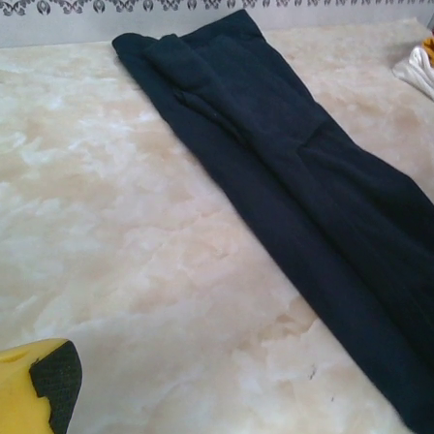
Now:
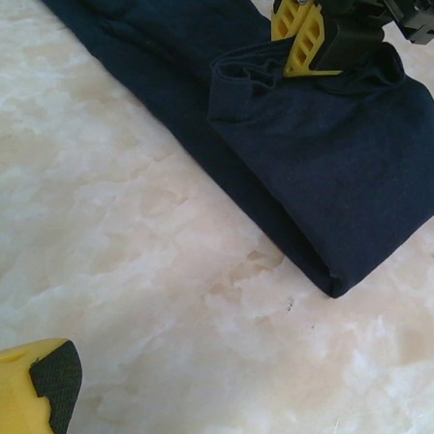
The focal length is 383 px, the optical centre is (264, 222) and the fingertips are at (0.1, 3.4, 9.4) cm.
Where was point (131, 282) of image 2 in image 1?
[165, 326]
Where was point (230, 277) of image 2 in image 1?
[258, 336]
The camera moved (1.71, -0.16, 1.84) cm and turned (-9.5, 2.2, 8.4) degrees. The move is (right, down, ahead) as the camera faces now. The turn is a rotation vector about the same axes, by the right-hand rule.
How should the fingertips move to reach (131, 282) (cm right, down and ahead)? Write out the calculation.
Same point in image 1: (165, 326)
Lens distortion: small
Without the rotation = (165, 326) rotated by (9.5, -2.2, -8.4) degrees = (164, 275)
Disparity in x = 164 - 131 = 33 px
Pixels from centre = 164 - 264 = -100 px
Depth = (focal length × move right - pixels from centre × move ahead) / disparity = (383 × 1.71 - (-100) × 1.84) / 33 = (654.93 - (-184)) / 33 = 838.93 / 33 = 25.4 cm
Right of the camera = (x - centre x) × depth / focal length = (131 - 264) × 25.4 / 383 = -8.8 cm
Down from the camera = (y - centre y) × depth / focal length = (282 - 222) × 25.4 / 383 = 4.0 cm
Offset = (right, down, depth) - fingertips = (-8.8, 4.0, 25.4) - (0.1, 3.4, 9.4) = (-8.9, 0.6, 16.0) cm
Between the fingers? no
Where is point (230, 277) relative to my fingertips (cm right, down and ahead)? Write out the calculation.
Same point in image 1: (258, 336)
Lens distortion: small
Without the rotation = (258, 336) rotated by (9.5, -2.2, -8.4) degrees = (255, 271)
Disparity in x = 255 - 230 = 25 px
Pixels from centre = 255 - 264 = -9 px
Depth = (focal length × move right - pixels from centre × move ahead) / disparity = (383 × 1.71 - (-9) × 1.84) / 25 = (654.93 - (-16.56)) / 25 = 671.49 / 25 = 26.9 cm
Right of the camera = (x - centre x) × depth / focal length = (230 - 264) × 26.9 / 383 = -2.4 cm
Down from the camera = (y - centre y) × depth / focal length = (277 - 222) × 26.9 / 383 = 3.9 cm
Offset = (right, down, depth) - fingertips = (-2.4, 3.9, 26.9) - (0.1, 3.4, 9.4) = (-2.5, 0.5, 17.5) cm
Between the fingers? no
